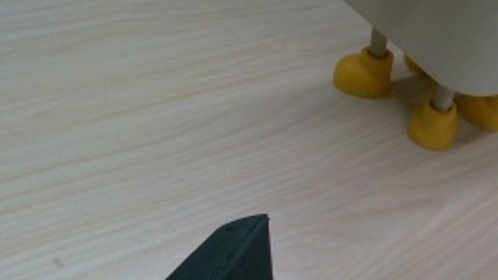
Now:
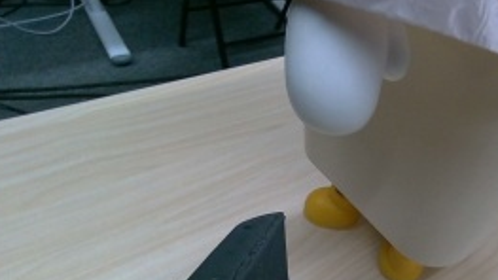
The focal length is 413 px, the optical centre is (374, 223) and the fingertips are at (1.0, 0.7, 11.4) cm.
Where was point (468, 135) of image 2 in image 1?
out of view
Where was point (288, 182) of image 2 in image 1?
[318, 55]
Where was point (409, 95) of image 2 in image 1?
out of view
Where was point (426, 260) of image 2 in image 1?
[459, 85]
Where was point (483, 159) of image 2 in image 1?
out of view
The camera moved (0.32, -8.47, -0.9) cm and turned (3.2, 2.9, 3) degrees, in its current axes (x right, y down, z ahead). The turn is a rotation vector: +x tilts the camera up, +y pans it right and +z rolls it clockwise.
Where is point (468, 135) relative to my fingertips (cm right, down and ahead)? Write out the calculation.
In image 1: out of view, so can't triangulate
Depth by eye ≈ 17.2 cm
Right of the camera = (x - centre x) × depth / focal length = (468 - 374) × 17.2 / 413 = 3.9 cm
Down from the camera = (y - centre y) × depth / focal length = (135 - 223) × 17.2 / 413 = -3.7 cm
From the fingertips = (right, down, depth) - fingertips = (3.9, -3.7, 17.2) - (1.0, 0.7, 11.4) = (2.9, -4.4, 5.8) cm
If I closed now, would that point be between the fingertips? no
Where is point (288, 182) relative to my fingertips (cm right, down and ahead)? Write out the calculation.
In image 1: (318, 55)
Lens distortion: small
Corrected for the turn = (318, 55) rotated by (-3.2, -2.9, -3) degrees = (290, 84)
Disparity in y = 84 - 182 = -98 px
Pixels from centre = 84 - 223 = -139 px
Depth = (focal length × move down - pixels from centre × move ahead) / disparity = (413 × (-8.47) - (-139) × (-0.9)) / (-98) = (-3498.11 - 125.1) / (-98) = -3623.21 / (-98) = 37.0 cm
Right of the camera = (x - centre x) × depth / focal length = (288 - 374) × 37.0 / 413 = -7.7 cm
Down from the camera = (y - centre y) × depth / focal length = (182 - 223) × 37.0 / 413 = -3.7 cm
From the fingertips = (right, down, depth) - fingertips = (-7.7, -3.7, 37.0) - (1.0, 0.7, 11.4) = (-8.7, -4.4, 25.6) cm
If I closed now, would that point be between the fingertips? no
